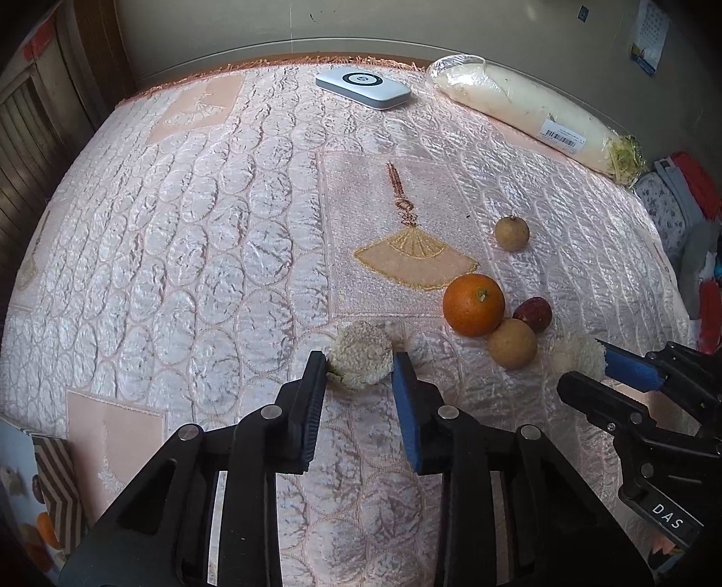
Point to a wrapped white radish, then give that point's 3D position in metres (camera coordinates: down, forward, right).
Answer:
(532, 115), at (-0.194, 0.210, 0.190)

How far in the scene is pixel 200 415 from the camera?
0.374 ft

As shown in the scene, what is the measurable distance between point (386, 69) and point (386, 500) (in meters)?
0.44

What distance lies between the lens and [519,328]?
124 mm

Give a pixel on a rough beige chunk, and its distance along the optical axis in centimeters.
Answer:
[361, 348], 11.9 centimeters

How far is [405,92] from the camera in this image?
0.738 ft

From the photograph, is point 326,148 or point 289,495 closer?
point 289,495

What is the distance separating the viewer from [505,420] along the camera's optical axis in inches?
4.92

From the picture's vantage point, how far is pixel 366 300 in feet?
0.48

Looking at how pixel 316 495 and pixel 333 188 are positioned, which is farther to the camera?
pixel 333 188

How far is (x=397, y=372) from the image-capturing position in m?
0.11

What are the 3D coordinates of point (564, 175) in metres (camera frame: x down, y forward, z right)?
(-0.133, 0.224, 0.231)

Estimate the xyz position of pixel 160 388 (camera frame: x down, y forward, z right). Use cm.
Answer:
(5.0, 11.6, -10.5)

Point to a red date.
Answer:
(534, 314)

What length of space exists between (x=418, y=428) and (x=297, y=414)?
0.122 feet

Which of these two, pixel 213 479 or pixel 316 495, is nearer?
pixel 213 479

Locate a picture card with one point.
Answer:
(36, 497)

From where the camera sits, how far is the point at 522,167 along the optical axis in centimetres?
21.8

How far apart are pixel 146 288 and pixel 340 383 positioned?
132 millimetres

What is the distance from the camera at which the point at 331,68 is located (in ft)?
0.87

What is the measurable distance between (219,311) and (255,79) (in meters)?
0.31

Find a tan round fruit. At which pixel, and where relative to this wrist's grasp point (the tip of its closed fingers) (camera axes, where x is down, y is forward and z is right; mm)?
(513, 343), offset (-10, -8, 79)
